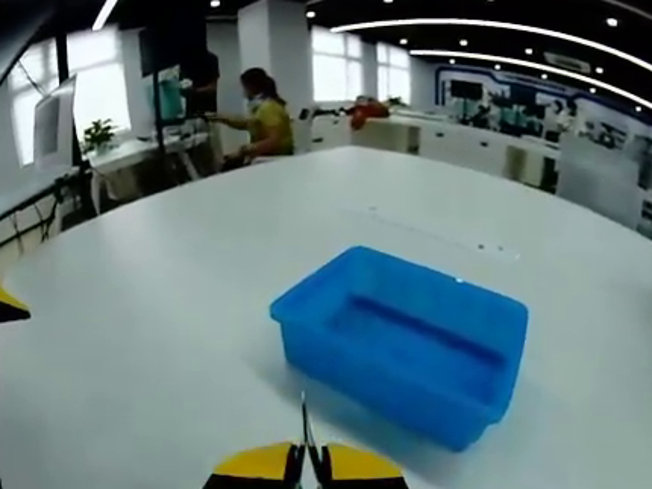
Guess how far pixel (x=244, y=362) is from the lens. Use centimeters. The depth is 23.6 cm.
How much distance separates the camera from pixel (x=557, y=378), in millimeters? Maybe 206 mm.
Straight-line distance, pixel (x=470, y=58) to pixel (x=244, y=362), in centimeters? My estimate is 657.5 cm.
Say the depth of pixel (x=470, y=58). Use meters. 4.884 m or so.
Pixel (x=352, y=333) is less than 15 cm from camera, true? No
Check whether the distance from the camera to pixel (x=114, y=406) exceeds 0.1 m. Yes
